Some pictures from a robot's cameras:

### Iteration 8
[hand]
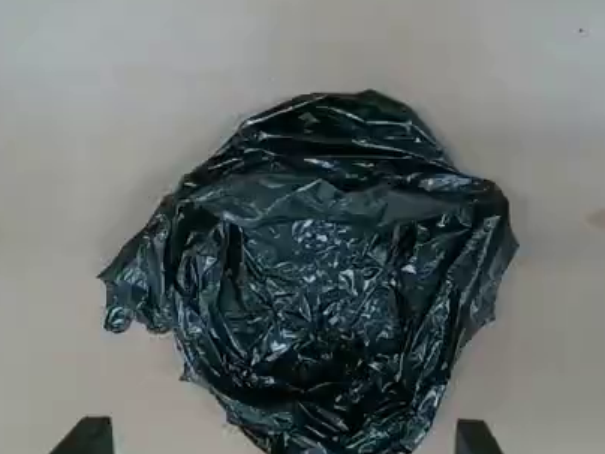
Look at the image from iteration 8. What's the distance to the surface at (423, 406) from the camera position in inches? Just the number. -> 23.1

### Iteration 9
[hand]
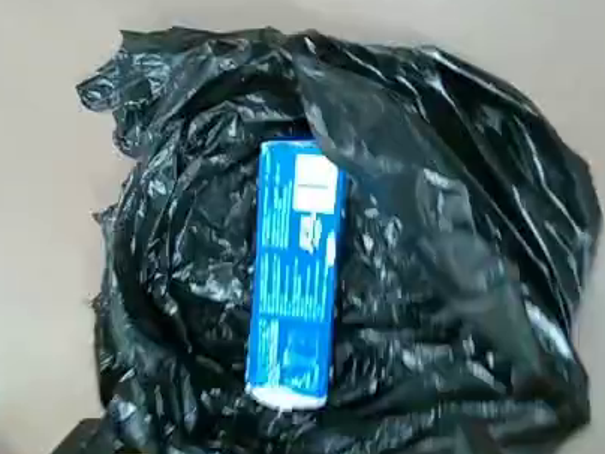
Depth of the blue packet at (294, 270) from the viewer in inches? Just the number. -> 15.0
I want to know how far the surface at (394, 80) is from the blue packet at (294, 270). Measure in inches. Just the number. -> 5.3
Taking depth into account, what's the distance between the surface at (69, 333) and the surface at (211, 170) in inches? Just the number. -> 8.4
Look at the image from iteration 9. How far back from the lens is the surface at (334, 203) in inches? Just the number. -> 14.5
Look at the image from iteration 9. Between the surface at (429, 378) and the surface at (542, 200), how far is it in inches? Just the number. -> 6.1
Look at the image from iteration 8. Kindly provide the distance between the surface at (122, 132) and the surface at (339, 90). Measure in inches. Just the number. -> 8.5
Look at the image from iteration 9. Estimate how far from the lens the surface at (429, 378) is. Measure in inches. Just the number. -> 16.7
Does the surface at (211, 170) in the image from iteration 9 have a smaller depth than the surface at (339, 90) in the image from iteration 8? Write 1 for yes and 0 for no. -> 1
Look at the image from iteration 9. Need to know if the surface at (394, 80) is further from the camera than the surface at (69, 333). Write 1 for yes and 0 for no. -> 0
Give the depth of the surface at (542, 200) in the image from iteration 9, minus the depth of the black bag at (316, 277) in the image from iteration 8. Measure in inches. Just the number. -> -9.4
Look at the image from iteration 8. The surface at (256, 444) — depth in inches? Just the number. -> 23.7
